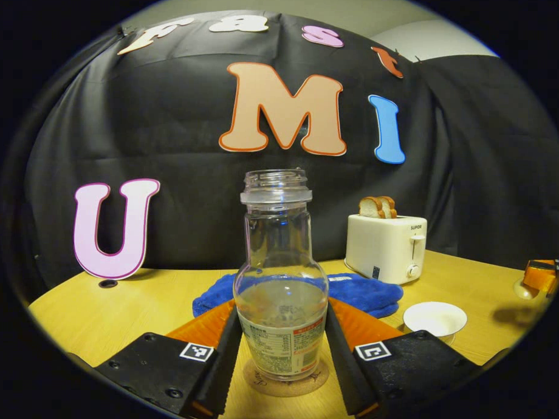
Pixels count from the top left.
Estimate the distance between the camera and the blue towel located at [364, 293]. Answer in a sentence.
In this image, the depth of the blue towel located at [364, 293] is roughly 0.28 meters.
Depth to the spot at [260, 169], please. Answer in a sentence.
In this image, the depth of the spot at [260, 169] is roughly 0.47 meters.
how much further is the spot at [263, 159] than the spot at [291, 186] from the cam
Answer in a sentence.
Measured from the camera, the spot at [263, 159] sits behind the spot at [291, 186] by 0.37 meters.
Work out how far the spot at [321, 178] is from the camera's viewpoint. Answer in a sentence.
The camera is separated from the spot at [321, 178] by 0.51 meters.
